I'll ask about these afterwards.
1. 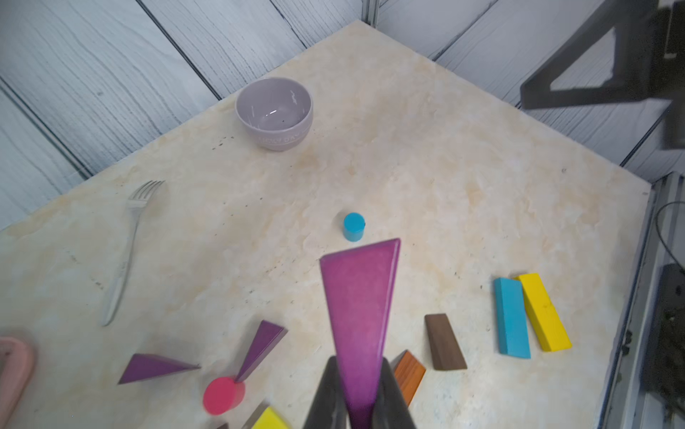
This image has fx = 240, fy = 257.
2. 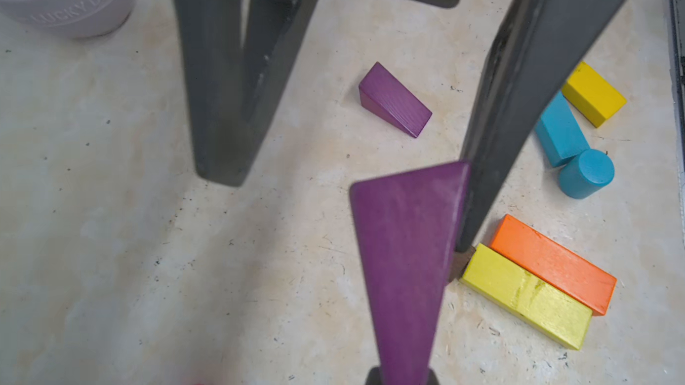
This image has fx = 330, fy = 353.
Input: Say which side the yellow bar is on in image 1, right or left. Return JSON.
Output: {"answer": "right"}
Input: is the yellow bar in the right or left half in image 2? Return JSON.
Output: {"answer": "right"}
